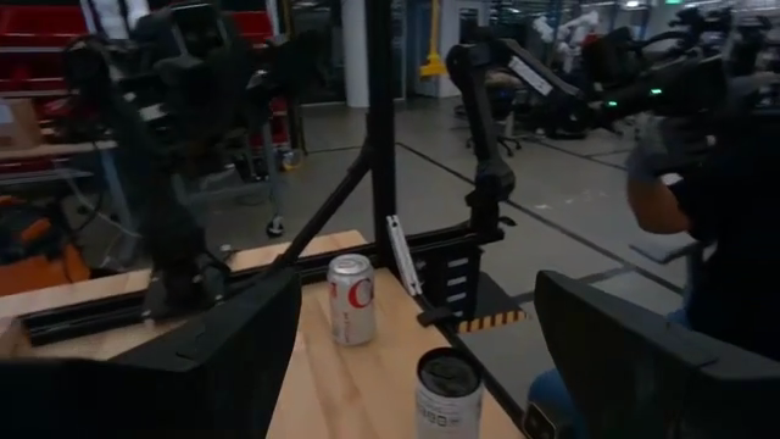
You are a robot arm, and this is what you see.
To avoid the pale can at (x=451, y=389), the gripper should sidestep left.
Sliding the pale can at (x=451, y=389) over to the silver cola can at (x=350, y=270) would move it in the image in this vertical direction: up.
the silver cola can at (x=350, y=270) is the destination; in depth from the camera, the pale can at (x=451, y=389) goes farther
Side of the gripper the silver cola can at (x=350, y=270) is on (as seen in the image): left
